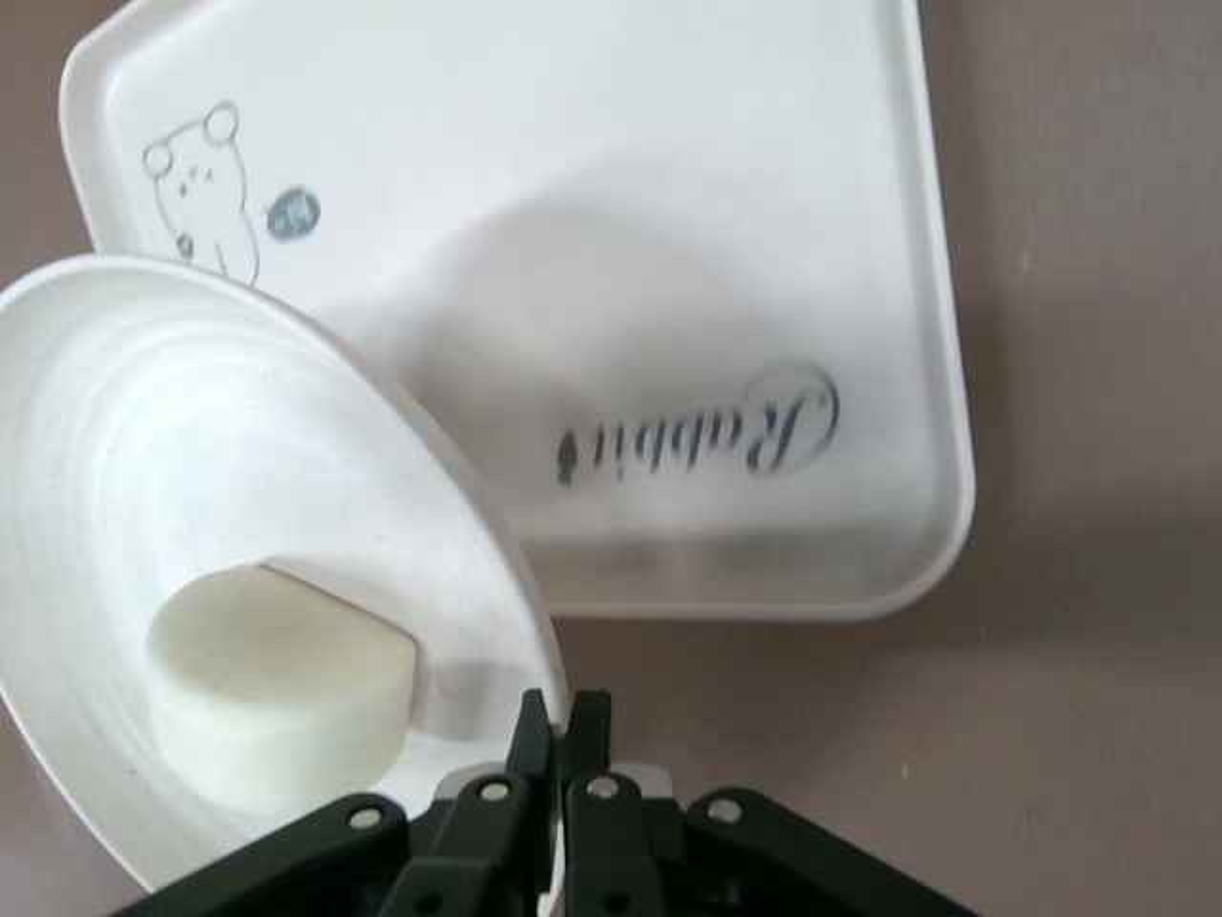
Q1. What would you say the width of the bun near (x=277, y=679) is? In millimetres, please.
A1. 63

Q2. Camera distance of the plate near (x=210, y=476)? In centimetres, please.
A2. 19.4

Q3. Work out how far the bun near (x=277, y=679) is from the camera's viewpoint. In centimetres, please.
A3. 16.2

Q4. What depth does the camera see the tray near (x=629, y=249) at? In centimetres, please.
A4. 20.1

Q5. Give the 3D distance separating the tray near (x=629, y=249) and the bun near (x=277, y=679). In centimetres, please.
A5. 13.7

